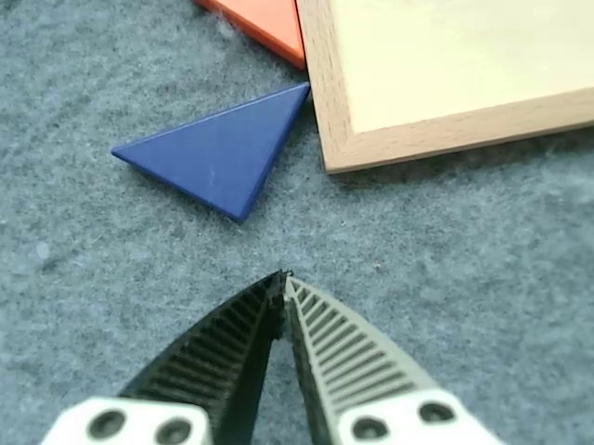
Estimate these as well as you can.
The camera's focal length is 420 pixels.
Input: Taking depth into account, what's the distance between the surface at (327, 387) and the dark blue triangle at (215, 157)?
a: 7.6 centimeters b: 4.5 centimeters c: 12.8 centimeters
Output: a: 7.6 centimeters
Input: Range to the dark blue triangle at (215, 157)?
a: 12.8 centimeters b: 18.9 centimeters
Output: a: 12.8 centimeters
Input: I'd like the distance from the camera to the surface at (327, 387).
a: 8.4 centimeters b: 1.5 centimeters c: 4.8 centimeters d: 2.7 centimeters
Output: a: 8.4 centimeters
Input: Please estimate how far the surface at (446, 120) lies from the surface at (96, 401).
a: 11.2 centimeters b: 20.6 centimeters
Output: a: 11.2 centimeters
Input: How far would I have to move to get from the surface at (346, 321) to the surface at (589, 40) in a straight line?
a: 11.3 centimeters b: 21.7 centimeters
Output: a: 11.3 centimeters
